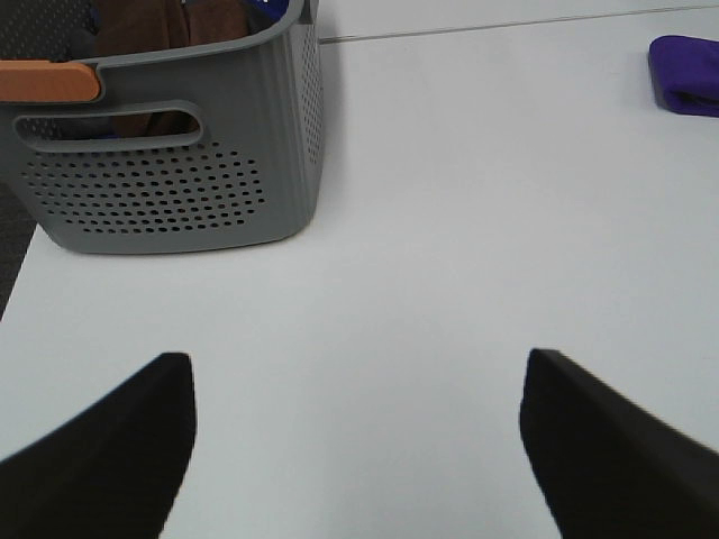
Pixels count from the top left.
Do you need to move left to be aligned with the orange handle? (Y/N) Y
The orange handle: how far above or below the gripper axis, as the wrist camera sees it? Up: 4.6 centimetres
